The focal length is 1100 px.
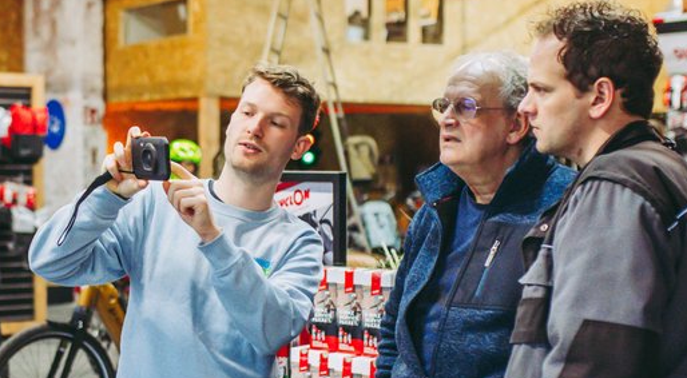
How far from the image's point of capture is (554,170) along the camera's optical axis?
2488 millimetres

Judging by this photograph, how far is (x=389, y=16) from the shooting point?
698 inches

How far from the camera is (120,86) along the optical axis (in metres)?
15.1

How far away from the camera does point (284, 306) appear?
226 cm

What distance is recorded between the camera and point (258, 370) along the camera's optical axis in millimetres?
2356

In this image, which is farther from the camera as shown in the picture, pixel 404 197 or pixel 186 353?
pixel 404 197

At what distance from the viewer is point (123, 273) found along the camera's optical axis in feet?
8.40

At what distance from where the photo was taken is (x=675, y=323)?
1.74 meters

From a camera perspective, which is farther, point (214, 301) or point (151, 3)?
point (151, 3)

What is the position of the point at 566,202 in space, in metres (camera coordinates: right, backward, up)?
(0.37, -1.84, -0.02)

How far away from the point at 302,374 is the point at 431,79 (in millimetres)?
13364

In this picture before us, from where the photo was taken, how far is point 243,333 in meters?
2.26

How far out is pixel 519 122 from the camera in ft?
8.13

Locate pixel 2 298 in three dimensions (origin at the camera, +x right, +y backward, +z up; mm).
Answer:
(-3132, -10167, -1006)

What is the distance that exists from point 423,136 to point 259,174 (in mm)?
17527

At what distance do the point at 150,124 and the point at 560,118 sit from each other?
1557 cm

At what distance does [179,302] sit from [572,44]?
1.00m

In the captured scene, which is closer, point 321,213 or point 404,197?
point 321,213

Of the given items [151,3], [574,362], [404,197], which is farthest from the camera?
[404,197]

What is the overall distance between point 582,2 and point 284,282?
0.87m

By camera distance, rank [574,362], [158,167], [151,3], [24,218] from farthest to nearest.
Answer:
[151,3]
[24,218]
[158,167]
[574,362]

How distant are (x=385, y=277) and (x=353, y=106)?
13.9 meters

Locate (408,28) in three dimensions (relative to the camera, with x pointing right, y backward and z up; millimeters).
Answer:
(980, -16586, 2423)
